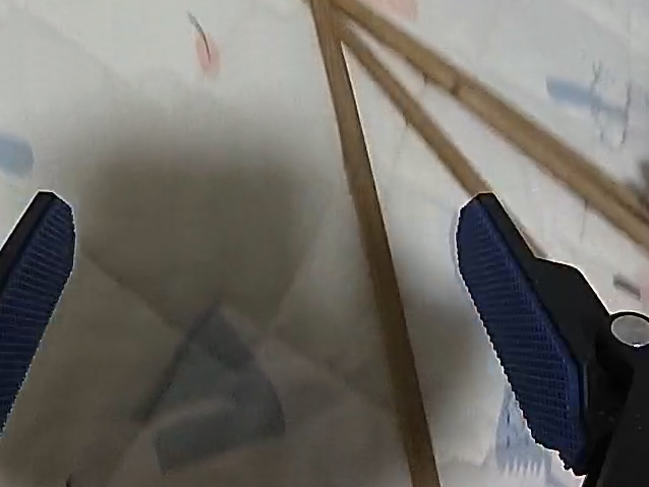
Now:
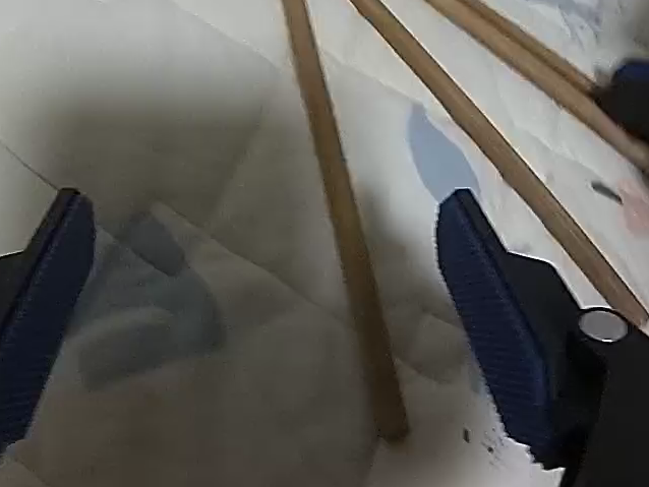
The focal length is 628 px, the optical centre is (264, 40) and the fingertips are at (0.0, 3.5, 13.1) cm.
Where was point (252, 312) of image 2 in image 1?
[310, 403]
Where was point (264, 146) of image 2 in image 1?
[319, 250]
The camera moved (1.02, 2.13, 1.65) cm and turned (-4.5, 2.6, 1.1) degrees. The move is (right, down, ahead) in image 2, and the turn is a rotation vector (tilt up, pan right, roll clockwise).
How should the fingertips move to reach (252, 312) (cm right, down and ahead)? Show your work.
Match in image 1: (310, 403)
Lens distortion: too large to triangulate
Depth ≈ 14.5 cm
Right of the camera ≈ -0.3 cm
Down from the camera ≈ 6.7 cm
Offset = (right, down, depth) − fingertips = (-0.3, 6.7, 14.5) − (0.0, 3.5, 13.1) = (-0.3, 3.2, 1.4) cm
Between the fingers? no
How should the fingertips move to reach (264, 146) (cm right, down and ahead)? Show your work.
Match in image 1: (319, 250)
Lens distortion: too large to triangulate
Depth ≈ 17.8 cm
Right of the camera = (x − centre x) × depth / focal length = (264 − 264) × 17.8 / 628 = 0.0 cm
Down from the camera = (y − centre y) × depth / focal length = (146 − 40) × 17.8 / 628 = 3.0 cm
Offset = (right, down, depth) − fingertips = (0.0, 3.0, 17.8) − (0.0, 3.5, 13.1) = (0.0, -0.5, 4.7) cm
Between the fingers? no
